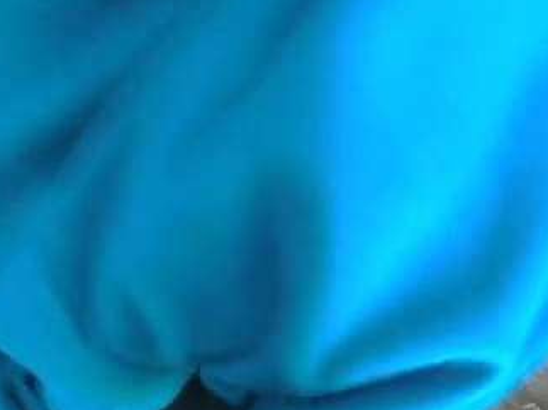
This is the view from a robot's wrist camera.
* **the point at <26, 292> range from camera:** 0.13 m
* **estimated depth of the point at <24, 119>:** 0.12 m
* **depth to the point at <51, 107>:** 0.12 m
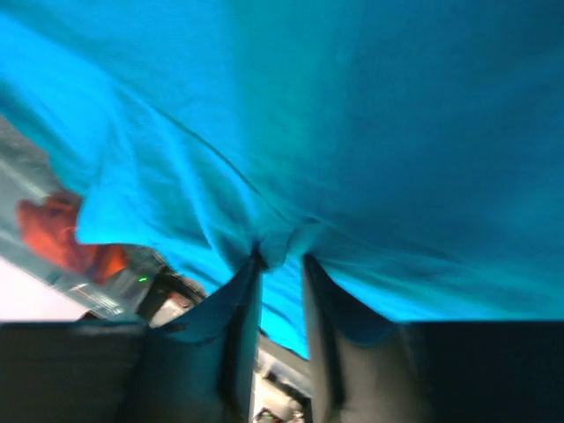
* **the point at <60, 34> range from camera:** 0.10 m
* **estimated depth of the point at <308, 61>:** 0.07 m
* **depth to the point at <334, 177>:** 0.09 m
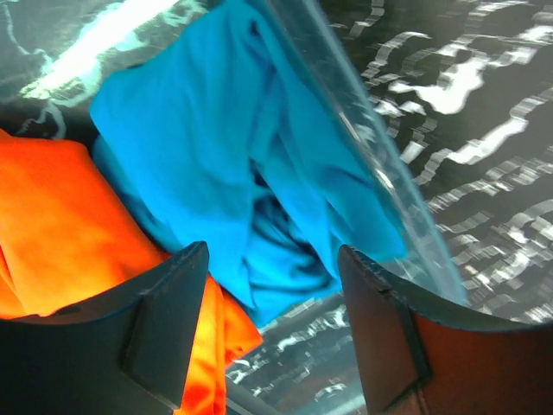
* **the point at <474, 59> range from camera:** 0.21 m
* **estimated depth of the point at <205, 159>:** 0.16 m
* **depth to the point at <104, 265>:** 0.17 m
